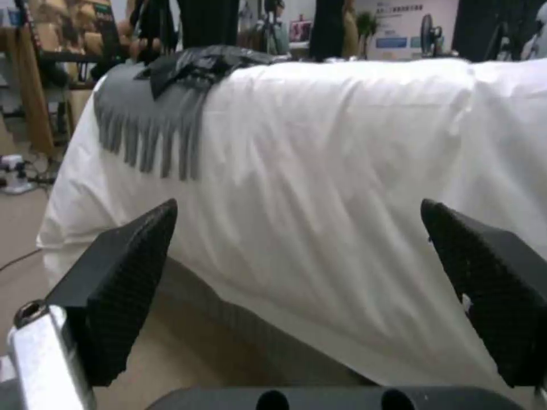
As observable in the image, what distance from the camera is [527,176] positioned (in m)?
0.249

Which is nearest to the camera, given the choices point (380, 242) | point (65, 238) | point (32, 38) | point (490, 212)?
point (490, 212)

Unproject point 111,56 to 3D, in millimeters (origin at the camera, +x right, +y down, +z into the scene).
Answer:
(-1137, -777, 1924)

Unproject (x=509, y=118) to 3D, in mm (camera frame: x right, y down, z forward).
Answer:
(224, -61, 260)

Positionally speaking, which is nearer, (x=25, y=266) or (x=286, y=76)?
(x=286, y=76)

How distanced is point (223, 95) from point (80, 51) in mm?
1817

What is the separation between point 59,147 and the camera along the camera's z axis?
217.1cm

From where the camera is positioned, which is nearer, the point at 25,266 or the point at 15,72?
the point at 25,266

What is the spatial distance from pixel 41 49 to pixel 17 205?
27.14 inches

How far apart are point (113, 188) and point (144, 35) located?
1.762 meters

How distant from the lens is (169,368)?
70.8cm

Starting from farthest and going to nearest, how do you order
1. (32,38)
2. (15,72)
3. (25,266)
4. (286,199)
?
(15,72), (32,38), (25,266), (286,199)

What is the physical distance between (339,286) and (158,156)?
0.428 metres

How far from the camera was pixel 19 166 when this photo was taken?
164.1 cm

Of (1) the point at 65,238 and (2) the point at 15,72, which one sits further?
(2) the point at 15,72

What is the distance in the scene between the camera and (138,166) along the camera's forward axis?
2.053 feet

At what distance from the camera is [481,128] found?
0.889ft

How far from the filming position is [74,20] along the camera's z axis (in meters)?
1.730

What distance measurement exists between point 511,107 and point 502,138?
0.077ft

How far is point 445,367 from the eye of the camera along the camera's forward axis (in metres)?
0.317

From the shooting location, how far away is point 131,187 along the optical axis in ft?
2.170

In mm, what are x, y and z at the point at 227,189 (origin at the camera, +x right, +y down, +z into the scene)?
(-79, -19, 478)

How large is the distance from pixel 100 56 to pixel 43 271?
1.303m
